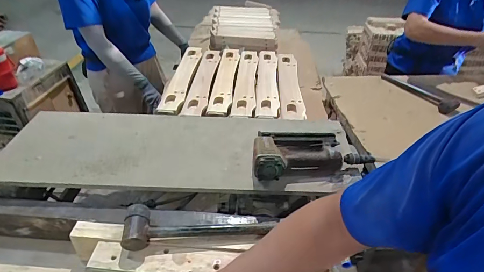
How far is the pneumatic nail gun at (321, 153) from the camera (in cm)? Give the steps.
Opposite edges: (253, 158), (375, 158)
Real size ≈ 28.5 cm
Size in the image = 375 - 253 = 122 px
Focal length ≈ 330 px
Depth = focal length · real size / size in the image = 330 · 28.5 / 122 = 77.1 cm
